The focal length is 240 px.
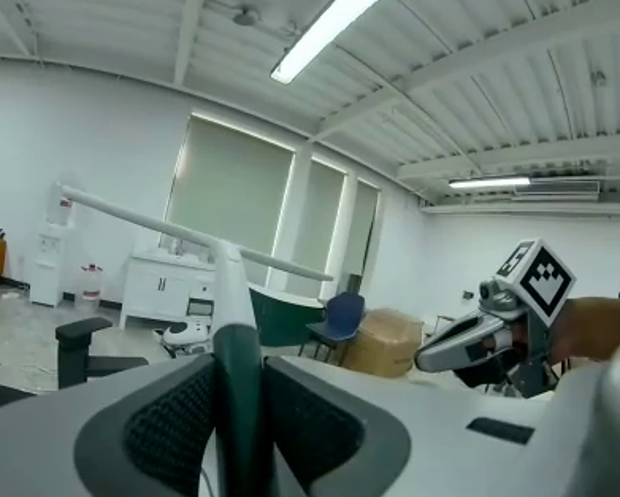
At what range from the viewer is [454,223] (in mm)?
4717

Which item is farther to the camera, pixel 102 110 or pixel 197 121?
pixel 197 121

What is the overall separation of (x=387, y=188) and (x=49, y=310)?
5298 mm

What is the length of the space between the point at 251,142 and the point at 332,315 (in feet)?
8.104

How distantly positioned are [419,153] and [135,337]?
4481 mm

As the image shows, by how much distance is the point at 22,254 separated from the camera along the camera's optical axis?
144.0 centimetres

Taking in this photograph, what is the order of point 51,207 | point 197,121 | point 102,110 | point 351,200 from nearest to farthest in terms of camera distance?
1. point 51,207
2. point 102,110
3. point 197,121
4. point 351,200

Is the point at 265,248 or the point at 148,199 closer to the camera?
the point at 148,199

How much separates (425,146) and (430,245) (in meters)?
2.304

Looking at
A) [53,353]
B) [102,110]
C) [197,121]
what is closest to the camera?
[53,353]

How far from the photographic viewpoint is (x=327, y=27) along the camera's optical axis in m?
1.244

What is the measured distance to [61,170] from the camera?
1624mm

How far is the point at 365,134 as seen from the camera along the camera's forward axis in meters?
3.347

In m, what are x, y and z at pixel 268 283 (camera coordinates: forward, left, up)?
(3.434, 0.587, -0.514)

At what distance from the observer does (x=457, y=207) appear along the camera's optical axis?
14.819 feet

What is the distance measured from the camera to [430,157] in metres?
3.697

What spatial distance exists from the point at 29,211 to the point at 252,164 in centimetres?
288.0

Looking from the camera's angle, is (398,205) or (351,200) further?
(398,205)

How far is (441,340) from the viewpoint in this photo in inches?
11.16

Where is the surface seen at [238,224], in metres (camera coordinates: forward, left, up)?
(3.069, 0.941, 0.319)

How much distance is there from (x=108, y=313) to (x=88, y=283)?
1.381 feet

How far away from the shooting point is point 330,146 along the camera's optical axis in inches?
135.30

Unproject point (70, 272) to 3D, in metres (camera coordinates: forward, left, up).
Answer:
(1.801, 2.602, -0.309)
